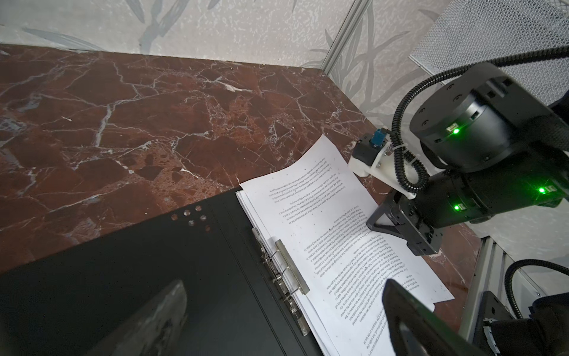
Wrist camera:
Input: Nearer to camera: the spine clip at pixel x=286, y=268, or the spot at pixel x=134, y=330?
Output: The spot at pixel x=134, y=330 is in front.
Input: How far does the spot at pixel x=168, y=326 lie from the point of view of this shot?
Output: 82 millimeters from the camera.
Input: From where the camera stands, is the spot at pixel x=142, y=150 or the spot at pixel x=333, y=125 closer?
Output: Closer: the spot at pixel x=142, y=150
Input: What is the distance between the camera and the spot at pixel x=358, y=307?
Output: About 281 millimeters from the camera.
Input: i need the depth for the spot at pixel x=170, y=106
Output: Close to 352 millimeters.
Input: From this vantage point, how far off is the spot at pixel x=276, y=281?
Output: Estimated at 255 millimeters.
Input: Please compute the straight-line distance between the spot at pixel x=168, y=326 and the spot at pixel x=333, y=125.
Output: 541 millimeters or so.
